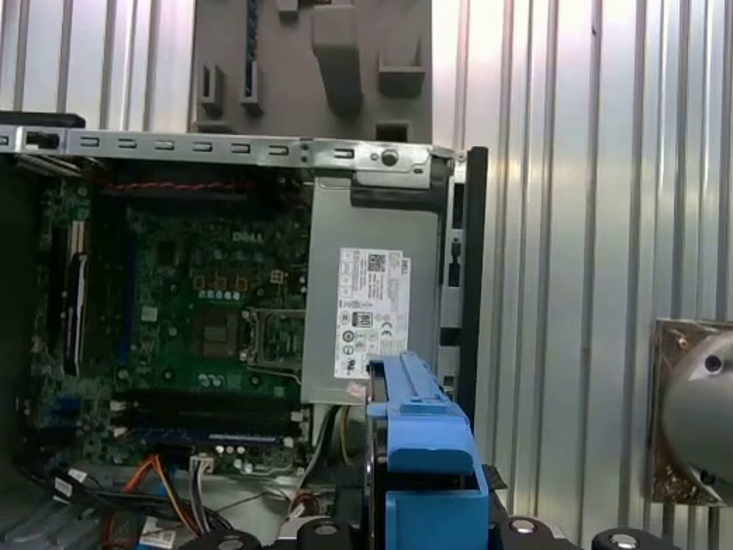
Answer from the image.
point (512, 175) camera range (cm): 50
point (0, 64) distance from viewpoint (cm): 51
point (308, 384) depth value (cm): 33
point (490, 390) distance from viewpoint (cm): 49
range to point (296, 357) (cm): 47
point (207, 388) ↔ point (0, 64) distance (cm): 35
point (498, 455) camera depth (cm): 49
